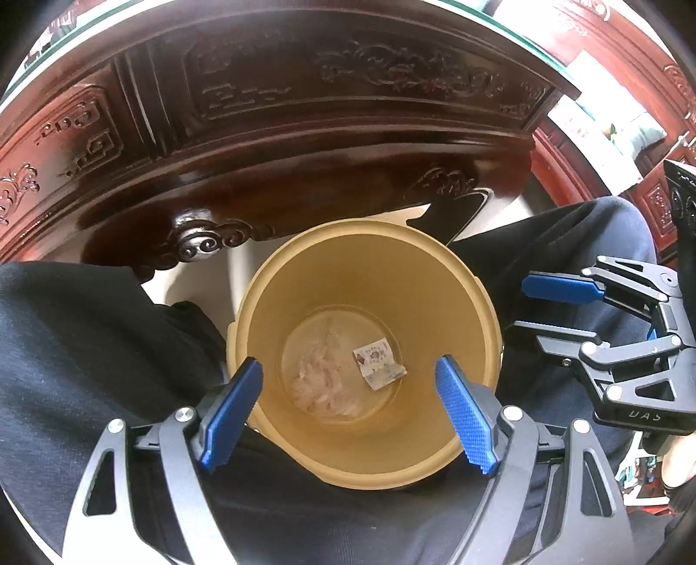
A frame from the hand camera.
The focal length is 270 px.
[INFO] foreground pick, the spot at pixel (223, 137) vs the spot at pixel (289, 158): the spot at pixel (223, 137)
[INFO] the spot at pixel (236, 331) z distance from camera: 23cm
[INFO] closer: the spot at pixel (417, 96) or the spot at pixel (417, 440): the spot at pixel (417, 96)
